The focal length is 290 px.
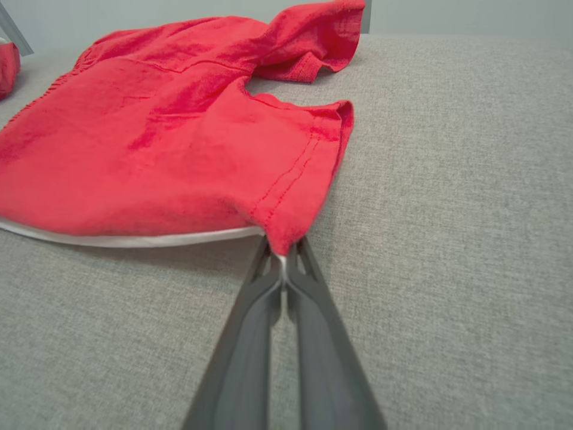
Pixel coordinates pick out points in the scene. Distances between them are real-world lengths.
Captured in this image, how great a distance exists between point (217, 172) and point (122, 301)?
0.076 meters

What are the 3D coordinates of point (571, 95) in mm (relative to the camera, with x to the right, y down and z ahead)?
(190, -79, 195)

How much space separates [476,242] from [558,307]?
0.036 m

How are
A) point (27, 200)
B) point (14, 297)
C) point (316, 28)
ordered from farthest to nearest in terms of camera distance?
point (316, 28)
point (27, 200)
point (14, 297)

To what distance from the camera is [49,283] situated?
14.9 cm

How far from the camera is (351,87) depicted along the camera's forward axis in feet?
0.738

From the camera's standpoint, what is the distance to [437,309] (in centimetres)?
11.8

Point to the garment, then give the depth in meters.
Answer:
(297, 155), 0.146 meters

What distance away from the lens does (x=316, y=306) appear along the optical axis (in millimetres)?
68

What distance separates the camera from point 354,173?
0.166 m

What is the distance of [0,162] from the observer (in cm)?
19.1

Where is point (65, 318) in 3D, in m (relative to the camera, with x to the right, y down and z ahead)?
(-0.107, 0.050, 0.136)

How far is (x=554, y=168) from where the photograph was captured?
0.507 ft

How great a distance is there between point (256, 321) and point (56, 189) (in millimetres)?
176

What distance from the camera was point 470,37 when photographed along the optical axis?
272 mm

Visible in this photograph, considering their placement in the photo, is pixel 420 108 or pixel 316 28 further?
pixel 316 28

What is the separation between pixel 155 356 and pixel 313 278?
0.086 m
